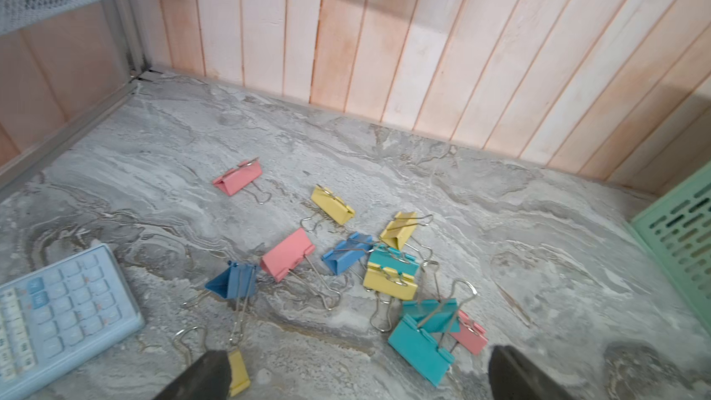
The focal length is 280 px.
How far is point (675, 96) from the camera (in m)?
0.47
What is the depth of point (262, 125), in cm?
40.7
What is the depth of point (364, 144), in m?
0.43
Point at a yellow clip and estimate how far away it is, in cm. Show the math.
Position in the image: (381, 280)
Edge pixels: (366, 273), (415, 291)
Size in pixels = √((415 - 366)² + (291 - 273)²) = 52 px
Actual size ≈ 5.0 cm
Depth = focal length · actual size / size in pixels = 280 · 5.0 / 52 = 26.9 cm
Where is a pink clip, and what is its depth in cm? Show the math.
Position in the image: (295, 248)
Edge pixels: (267, 273), (307, 236)
Size in pixels = √((307 - 267)² + (273 - 236)²) = 54 px
Actual size ≈ 4.9 cm
Depth = focal length · actual size / size in pixels = 280 · 4.9 / 54 = 25.4 cm
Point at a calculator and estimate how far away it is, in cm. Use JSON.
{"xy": [40, 323], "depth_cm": 18.9}
